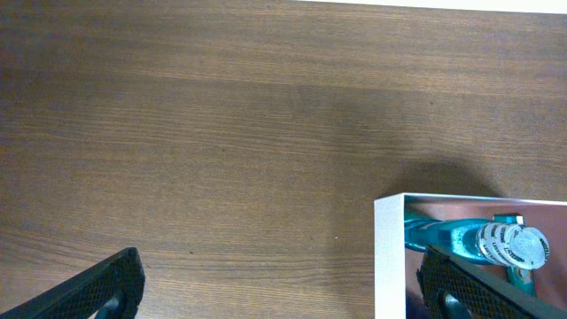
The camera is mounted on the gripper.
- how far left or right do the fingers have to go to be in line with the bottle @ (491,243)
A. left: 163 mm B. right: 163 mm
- B.
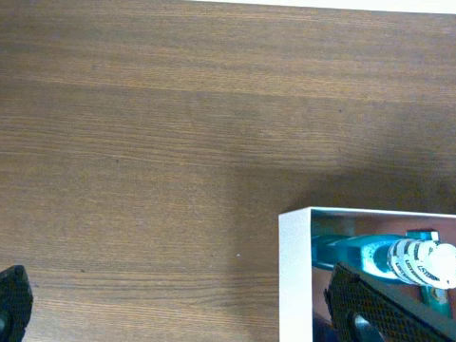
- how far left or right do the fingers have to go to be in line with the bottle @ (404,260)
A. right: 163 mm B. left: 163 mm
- A.
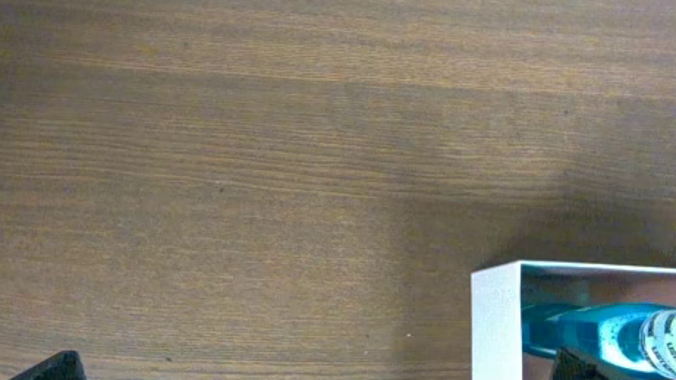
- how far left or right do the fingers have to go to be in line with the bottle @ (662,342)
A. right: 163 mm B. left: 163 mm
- A.
